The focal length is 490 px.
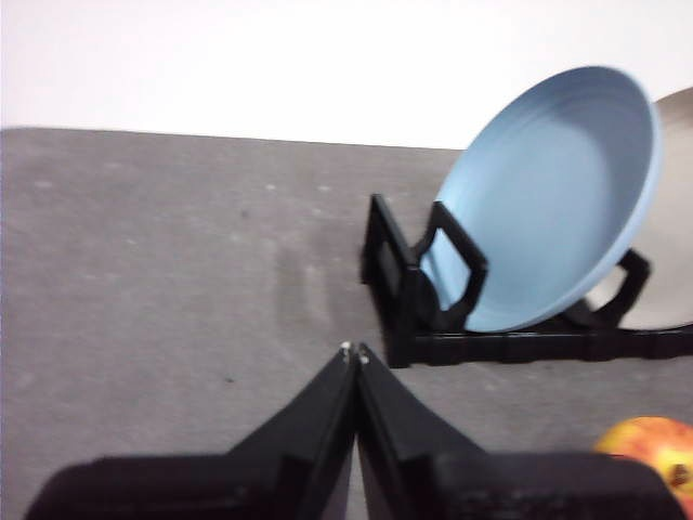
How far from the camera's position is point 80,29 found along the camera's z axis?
2.205 ft

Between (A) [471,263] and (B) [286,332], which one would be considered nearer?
(A) [471,263]

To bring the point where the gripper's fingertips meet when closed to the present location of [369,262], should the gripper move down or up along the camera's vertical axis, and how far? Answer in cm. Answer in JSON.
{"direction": "up", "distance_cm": 2.5}

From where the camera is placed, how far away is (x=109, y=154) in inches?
25.26

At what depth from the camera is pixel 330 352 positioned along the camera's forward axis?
0.341 meters

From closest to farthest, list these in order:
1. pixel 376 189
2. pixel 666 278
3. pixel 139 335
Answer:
1. pixel 139 335
2. pixel 666 278
3. pixel 376 189

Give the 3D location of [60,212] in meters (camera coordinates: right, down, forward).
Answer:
(-0.287, -0.047, 0.483)

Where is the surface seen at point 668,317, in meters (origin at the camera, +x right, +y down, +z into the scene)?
(0.216, 0.040, 0.341)

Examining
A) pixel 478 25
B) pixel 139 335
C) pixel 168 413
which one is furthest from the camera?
pixel 478 25

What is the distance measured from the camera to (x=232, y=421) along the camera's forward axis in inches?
11.02

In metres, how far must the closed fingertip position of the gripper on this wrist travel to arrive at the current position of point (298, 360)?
0.206

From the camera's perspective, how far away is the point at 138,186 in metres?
0.561

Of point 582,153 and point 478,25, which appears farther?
point 478,25

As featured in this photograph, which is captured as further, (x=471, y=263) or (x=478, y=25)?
(x=478, y=25)

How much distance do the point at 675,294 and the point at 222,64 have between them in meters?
0.642

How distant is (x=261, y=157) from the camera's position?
699mm

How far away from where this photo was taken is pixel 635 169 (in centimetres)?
29.4

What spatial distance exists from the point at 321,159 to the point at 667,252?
47.2 cm

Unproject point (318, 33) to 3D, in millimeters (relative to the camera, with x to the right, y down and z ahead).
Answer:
(-52, -334, 724)

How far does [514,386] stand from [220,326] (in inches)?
8.22

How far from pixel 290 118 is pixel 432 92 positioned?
0.761 feet

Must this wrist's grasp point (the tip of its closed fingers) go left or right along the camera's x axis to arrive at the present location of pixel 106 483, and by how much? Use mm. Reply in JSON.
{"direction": "left", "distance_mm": 27}

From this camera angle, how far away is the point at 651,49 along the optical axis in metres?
0.803

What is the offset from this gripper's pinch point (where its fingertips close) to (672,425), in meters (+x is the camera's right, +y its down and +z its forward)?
(0.151, 0.051, 0.101)

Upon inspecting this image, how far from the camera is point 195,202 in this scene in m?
0.541

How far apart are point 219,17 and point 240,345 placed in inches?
21.48

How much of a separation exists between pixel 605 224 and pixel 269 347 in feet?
0.756
